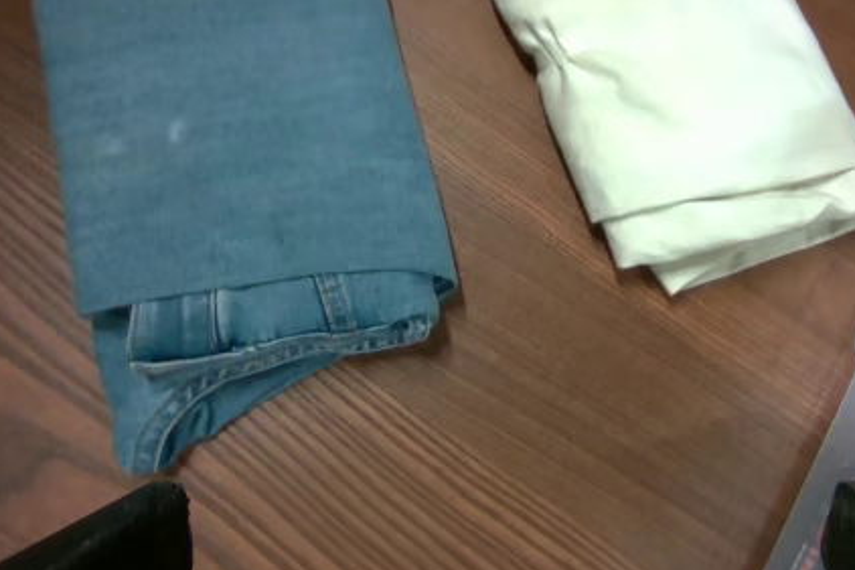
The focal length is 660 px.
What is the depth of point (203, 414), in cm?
32.4
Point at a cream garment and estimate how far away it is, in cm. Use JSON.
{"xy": [706, 128], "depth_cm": 36.1}
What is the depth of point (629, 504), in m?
0.36
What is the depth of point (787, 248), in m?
0.40
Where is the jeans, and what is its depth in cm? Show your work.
Position in the image: (256, 226)
Opposite edges: (66, 217), (420, 128)
Apparent size = √((420 - 66)² + (217 - 128)²) = 365 px
Actual size ≈ 17.4 cm
Distance = focal length · actual size / apparent size = 660 · 17.4 / 365 = 31.5 cm
